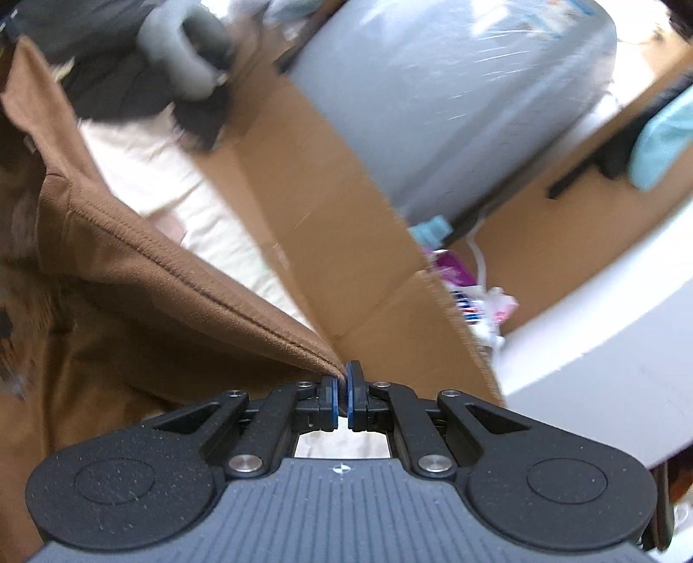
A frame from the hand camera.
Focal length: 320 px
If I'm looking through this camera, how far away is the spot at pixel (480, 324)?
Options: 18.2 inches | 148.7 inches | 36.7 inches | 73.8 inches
18.2 inches

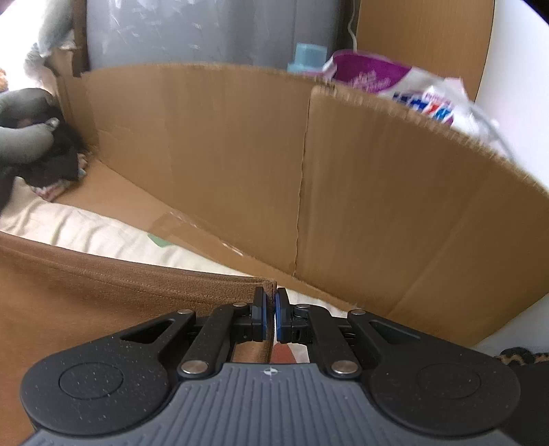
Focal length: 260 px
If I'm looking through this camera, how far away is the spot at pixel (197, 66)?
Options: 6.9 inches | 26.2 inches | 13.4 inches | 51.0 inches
6.9 inches

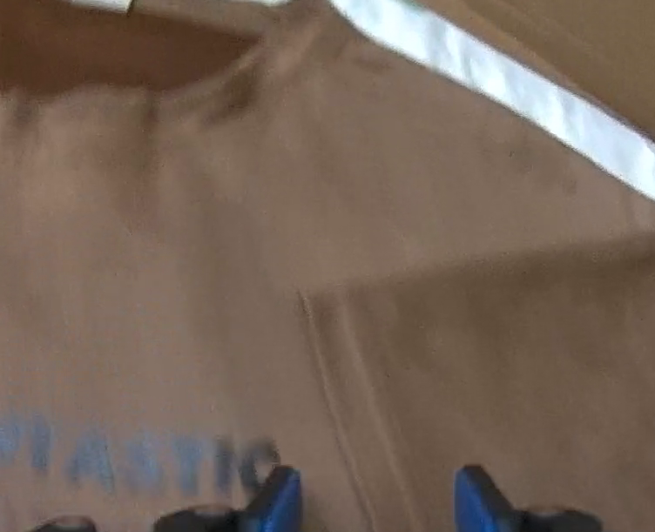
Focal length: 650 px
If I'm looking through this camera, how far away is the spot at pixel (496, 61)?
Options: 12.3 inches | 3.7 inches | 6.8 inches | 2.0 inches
12.3 inches

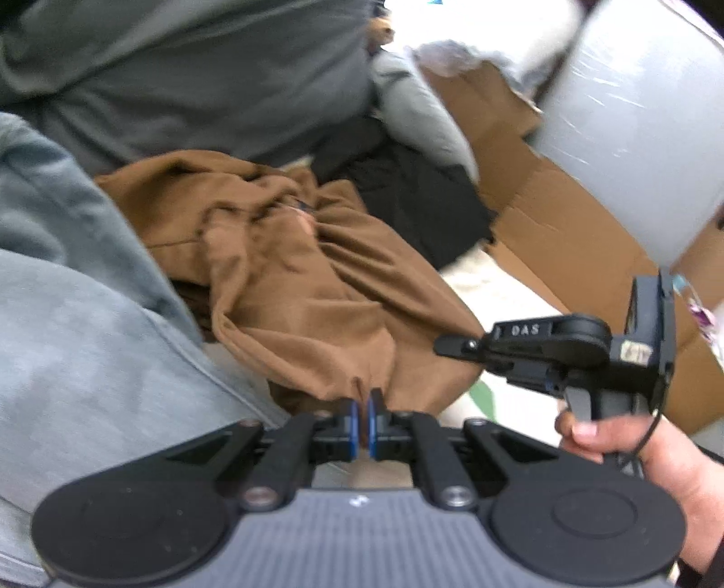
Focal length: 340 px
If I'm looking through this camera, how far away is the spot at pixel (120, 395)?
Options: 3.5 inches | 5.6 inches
5.6 inches

